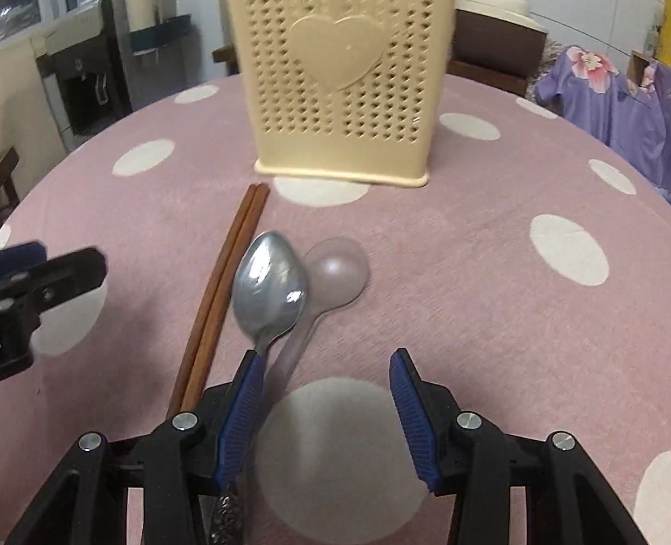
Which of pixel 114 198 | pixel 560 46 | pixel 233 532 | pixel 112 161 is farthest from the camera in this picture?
pixel 560 46

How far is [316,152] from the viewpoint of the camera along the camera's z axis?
0.23 metres

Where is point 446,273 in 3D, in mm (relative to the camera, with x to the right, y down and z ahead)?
(62, 1, 178)

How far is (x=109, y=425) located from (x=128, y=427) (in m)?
0.01

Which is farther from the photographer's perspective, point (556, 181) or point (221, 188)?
point (556, 181)

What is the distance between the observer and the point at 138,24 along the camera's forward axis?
0.53 meters

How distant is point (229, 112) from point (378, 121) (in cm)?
22.7

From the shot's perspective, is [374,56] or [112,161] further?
[112,161]

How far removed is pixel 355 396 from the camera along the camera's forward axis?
13.3 centimetres

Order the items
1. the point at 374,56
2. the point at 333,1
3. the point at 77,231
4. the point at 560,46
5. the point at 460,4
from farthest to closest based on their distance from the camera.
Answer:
1. the point at 560,46
2. the point at 460,4
3. the point at 77,231
4. the point at 374,56
5. the point at 333,1

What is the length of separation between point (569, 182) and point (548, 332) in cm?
19.5

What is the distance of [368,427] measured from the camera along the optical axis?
12.4 cm

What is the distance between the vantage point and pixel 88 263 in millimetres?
111

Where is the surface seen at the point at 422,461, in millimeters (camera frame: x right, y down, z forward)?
(23, 49, 74)

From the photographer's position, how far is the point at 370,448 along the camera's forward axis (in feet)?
0.39

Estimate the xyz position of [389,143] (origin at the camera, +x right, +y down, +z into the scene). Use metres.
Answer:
(0.037, -0.088, 0.213)

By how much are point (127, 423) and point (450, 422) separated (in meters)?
0.13

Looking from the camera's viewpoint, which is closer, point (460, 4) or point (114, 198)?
point (114, 198)

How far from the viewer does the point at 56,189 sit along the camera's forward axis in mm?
258

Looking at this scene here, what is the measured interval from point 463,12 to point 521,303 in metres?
0.66

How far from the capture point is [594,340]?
0.14 metres

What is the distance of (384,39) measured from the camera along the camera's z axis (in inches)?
6.17

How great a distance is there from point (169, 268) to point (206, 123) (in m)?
0.22
